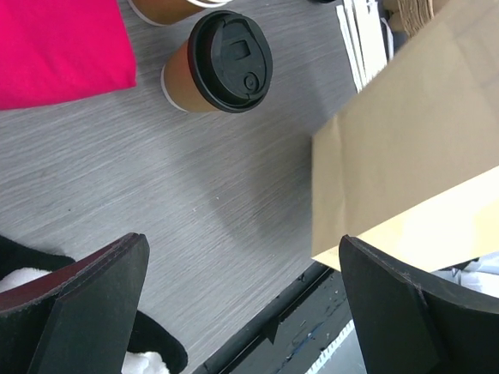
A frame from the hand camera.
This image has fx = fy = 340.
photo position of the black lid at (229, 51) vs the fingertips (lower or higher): higher
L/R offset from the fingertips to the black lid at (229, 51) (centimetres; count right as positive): -1.3
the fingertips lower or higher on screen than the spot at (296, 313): higher
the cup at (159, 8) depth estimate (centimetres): 30.6
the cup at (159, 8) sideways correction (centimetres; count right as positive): -7.8
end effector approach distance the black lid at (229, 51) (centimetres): 19.9
